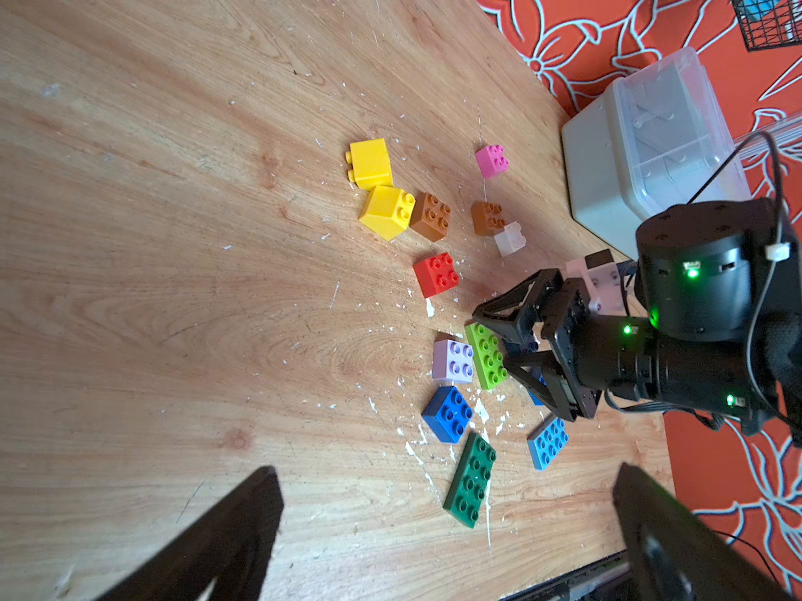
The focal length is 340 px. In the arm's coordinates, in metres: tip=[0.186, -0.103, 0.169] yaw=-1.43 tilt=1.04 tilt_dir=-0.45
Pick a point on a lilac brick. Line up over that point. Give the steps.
Lilac brick: at (451, 353)
Going straight down, the gripper lands at: (267, 446)
Error right in the image ≈ 0.142 m
Error up in the image ≈ 0.066 m
Image right, in the arm's axes = (cos(yaw), sin(yaw)) = (cos(-1.43), sin(-1.43)) = (0.140, -0.990)
Image up, in the arm's axes = (-sin(yaw), cos(yaw)) = (0.990, 0.140)
Move = error right × image right + error up × image up = 0.142 × (0.140, -0.990) + 0.066 × (0.990, 0.140) = (0.085, -0.131) m
Goal = tip + move = (0.186, -0.103) + (0.085, -0.131) = (0.271, -0.234) m
Distance to move = √(0.085² + (-0.131)²) = 0.156 m
Lined up to begin with (within 0.02 m)? 0.156 ≥ 0.02, so no
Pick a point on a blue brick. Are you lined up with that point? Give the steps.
Blue brick: at (447, 414)
Going straight down, the gripper lands at: (267, 446)
Error right in the image ≈ 0.135 m
Error up in the image ≈ 0.016 m
Image right, in the arm's axes = (cos(yaw), sin(yaw)) = (cos(-1.43), sin(-1.43)) = (0.140, -0.990)
Image up, in the arm's axes = (-sin(yaw), cos(yaw)) = (0.990, 0.140)
Move = error right × image right + error up × image up = 0.135 × (0.140, -0.990) + 0.016 × (0.990, 0.140) = (0.035, -0.131) m
Goal = tip + move = (0.186, -0.103) + (0.035, -0.131) = (0.221, -0.234) m
Distance to move = √(0.035² + (-0.131)²) = 0.136 m
Lined up (within 0.02 m)? 0.136 ≥ 0.02, so no
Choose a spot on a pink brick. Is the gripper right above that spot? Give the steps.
Pink brick: at (491, 159)
Going straight down, the gripper lands at: (267, 446)
Error right in the image ≈ 0.206 m
Error up in the image ≈ 0.295 m
Image right, in the arm's axes = (cos(yaw), sin(yaw)) = (cos(-1.43), sin(-1.43)) = (0.140, -0.990)
Image up, in the arm's axes = (-sin(yaw), cos(yaw)) = (0.990, 0.140)
Move = error right × image right + error up × image up = 0.206 × (0.140, -0.990) + 0.295 × (0.990, 0.140) = (0.321, -0.163) m
Goal = tip + move = (0.186, -0.103) + (0.321, -0.163) = (0.507, -0.266) m
Distance to move = √(0.321² + (-0.163)²) = 0.360 m
Lined up (within 0.02 m)? 0.360 ≥ 0.02, so no
